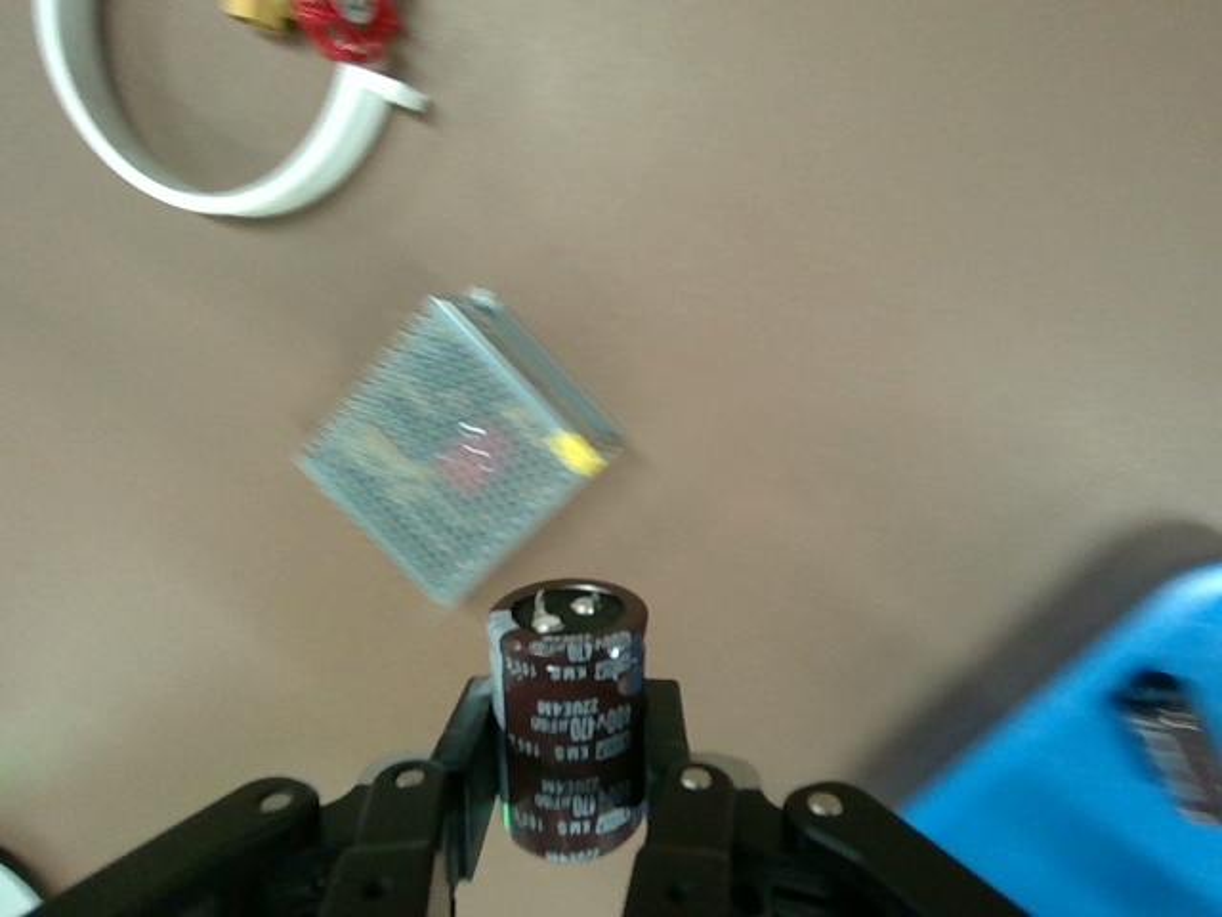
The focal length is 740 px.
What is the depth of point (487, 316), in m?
0.339
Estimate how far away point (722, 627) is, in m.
0.371
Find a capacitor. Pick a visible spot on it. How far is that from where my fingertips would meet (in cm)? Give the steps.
Where the fingertips would meet: pixel (570, 746), depth ≈ 16.4 cm
Capacitor: pixel (566, 639), depth ≈ 12.9 cm
Forward = object depth - fingertip depth = 12.9 - 16.4 = -3.5 cm
Right of the fingertips ≈ 0.1 cm
Down from the fingertips ≈ -3.2 cm
Distance = √(forward² + right² + down²) = √((-3.5)² + 0.1² + (-3.2)²) = 4.7 cm
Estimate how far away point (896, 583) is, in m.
0.349
